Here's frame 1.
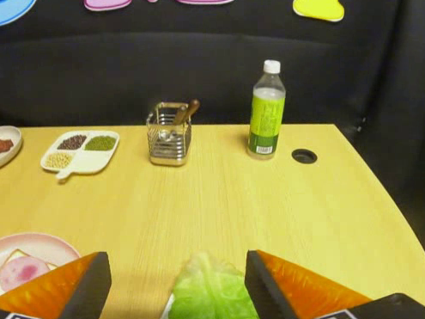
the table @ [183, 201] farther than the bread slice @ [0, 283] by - 211 mm
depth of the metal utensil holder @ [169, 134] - 519 mm
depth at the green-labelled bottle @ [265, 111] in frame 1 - 502 mm
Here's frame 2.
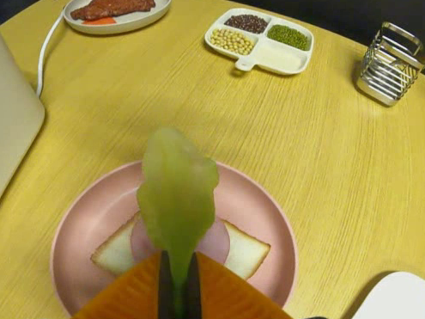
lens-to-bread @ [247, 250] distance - 218 mm
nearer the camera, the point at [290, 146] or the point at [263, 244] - the point at [263, 244]
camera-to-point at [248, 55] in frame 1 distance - 663 mm
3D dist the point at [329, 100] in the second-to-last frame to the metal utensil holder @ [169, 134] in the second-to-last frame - 536 mm
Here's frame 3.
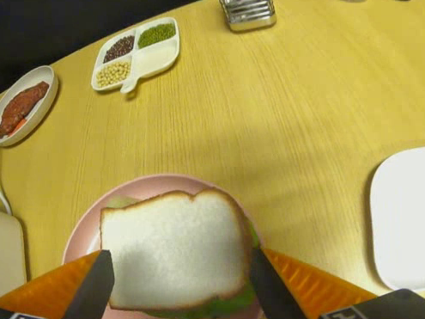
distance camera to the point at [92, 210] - 255 mm
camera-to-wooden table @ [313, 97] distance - 289 mm
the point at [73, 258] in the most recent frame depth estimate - 231 mm
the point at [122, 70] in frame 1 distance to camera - 650 mm
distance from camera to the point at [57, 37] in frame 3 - 526 mm
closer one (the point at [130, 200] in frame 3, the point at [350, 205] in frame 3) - the point at [350, 205] in frame 3
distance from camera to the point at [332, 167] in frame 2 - 300 mm
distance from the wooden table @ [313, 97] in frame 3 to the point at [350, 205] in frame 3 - 140 mm
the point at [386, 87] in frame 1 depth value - 762 mm
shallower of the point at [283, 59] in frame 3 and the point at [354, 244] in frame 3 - the point at [354, 244] in frame 3
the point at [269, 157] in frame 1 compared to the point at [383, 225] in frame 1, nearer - the point at [383, 225] in frame 1
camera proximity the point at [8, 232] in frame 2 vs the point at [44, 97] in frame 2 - the point at [8, 232] in frame 2
